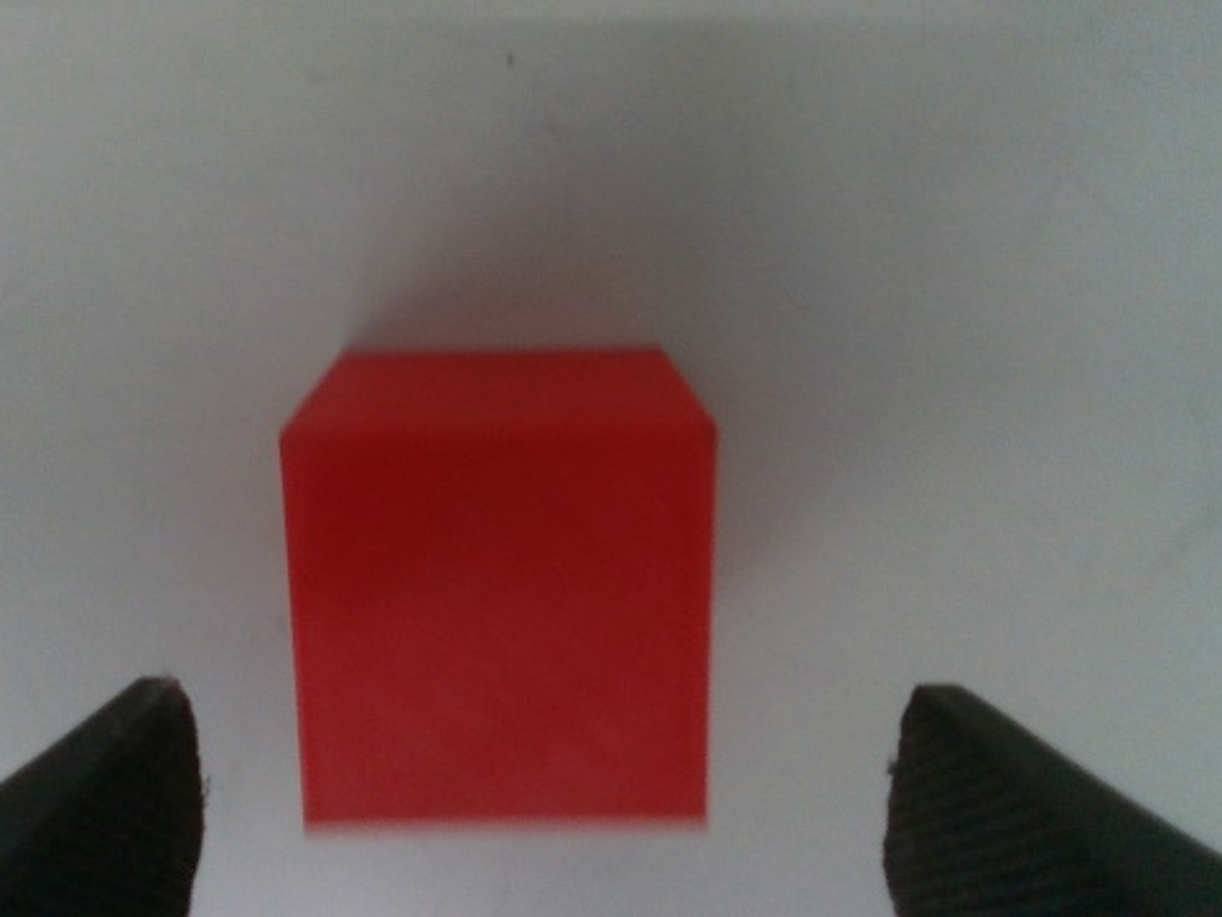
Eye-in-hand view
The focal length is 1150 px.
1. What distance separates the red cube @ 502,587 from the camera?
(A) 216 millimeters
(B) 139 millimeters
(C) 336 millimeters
B
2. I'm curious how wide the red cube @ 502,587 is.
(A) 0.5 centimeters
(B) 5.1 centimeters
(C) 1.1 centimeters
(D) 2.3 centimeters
B
